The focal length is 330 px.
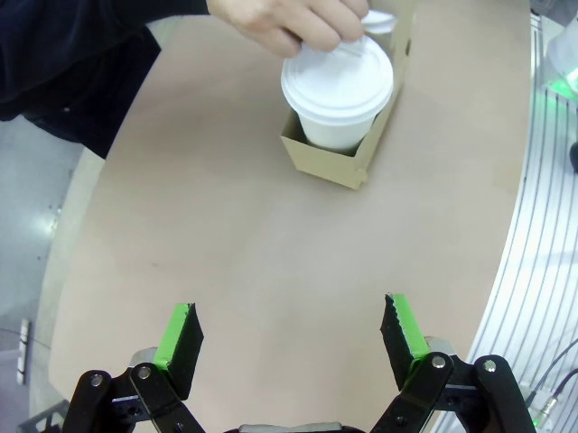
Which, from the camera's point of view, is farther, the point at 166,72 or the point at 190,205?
the point at 166,72

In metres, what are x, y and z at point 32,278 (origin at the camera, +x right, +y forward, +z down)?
(-1.564, 1.539, 0.348)

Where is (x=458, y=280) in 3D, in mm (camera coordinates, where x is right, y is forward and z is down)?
(209, 364, 74)

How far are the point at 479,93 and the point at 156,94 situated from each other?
0.500 metres

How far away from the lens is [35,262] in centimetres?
154.7

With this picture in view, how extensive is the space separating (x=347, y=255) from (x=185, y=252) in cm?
21.5

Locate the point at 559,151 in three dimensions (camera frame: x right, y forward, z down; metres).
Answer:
(0.542, 0.484, -0.141)

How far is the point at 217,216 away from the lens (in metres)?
0.430

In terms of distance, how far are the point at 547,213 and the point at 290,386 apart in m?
0.539

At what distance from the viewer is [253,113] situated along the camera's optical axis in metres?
0.444

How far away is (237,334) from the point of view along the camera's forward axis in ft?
1.318

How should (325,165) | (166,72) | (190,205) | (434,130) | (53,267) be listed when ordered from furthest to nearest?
1. (53,267)
2. (166,72)
3. (190,205)
4. (434,130)
5. (325,165)

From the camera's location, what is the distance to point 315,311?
390mm

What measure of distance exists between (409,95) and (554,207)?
37.1cm

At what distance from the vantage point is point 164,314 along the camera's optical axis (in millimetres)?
423

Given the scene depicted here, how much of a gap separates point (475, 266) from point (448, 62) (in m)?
0.296

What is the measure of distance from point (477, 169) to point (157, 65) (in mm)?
529

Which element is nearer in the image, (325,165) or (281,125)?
(325,165)

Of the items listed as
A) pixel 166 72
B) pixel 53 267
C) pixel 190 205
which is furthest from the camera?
pixel 53 267

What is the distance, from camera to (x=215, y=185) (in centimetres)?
43.7

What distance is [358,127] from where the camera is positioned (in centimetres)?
27.5

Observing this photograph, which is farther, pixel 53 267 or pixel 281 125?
pixel 53 267

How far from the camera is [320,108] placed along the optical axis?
0.800 feet
